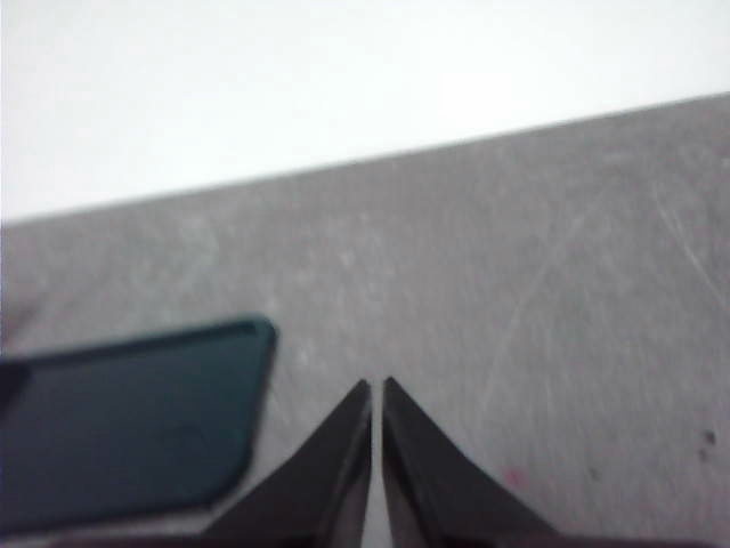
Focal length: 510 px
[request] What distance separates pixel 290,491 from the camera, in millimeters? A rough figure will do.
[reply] 76
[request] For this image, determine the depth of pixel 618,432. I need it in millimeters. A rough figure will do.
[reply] 267
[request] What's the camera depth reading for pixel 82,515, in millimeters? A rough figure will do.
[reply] 273
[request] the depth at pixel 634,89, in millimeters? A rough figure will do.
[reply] 683
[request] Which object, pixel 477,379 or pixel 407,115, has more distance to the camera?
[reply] pixel 407,115
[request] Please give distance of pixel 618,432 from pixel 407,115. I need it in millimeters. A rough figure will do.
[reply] 524
